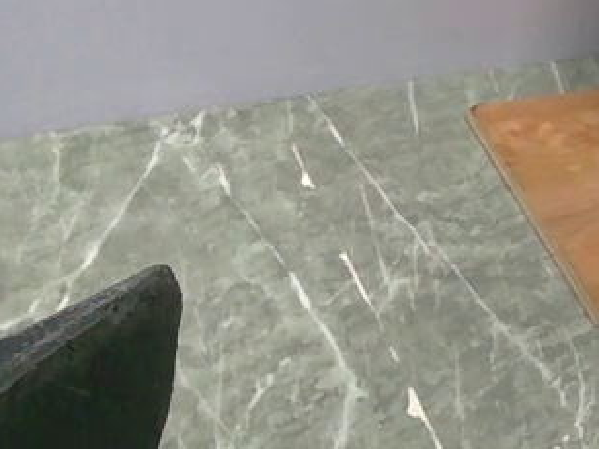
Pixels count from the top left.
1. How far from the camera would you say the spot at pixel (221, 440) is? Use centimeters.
About 49.7 centimeters from the camera.
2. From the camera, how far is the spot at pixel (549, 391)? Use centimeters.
Close to 53.3 centimeters.
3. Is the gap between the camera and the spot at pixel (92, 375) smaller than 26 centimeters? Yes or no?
Yes
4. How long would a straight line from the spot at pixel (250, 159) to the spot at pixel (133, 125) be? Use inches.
Estimated: 3.5 inches.
